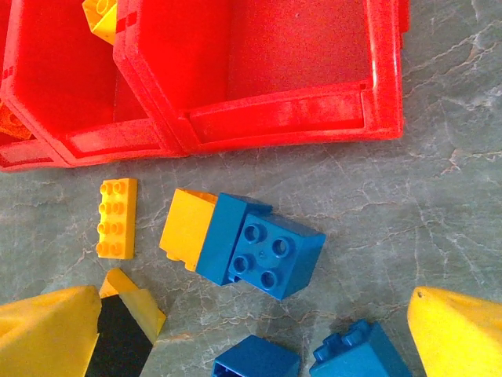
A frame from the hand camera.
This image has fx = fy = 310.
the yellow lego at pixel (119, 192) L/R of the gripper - Left
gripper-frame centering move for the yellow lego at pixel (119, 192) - Left: 4.2 in and down: 1.5 in
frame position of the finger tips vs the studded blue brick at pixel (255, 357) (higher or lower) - Higher
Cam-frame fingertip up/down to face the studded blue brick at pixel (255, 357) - Down
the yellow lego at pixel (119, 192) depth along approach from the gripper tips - 5.7 in
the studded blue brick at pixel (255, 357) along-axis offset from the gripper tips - 1.3 in
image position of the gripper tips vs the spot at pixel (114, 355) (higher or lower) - Higher
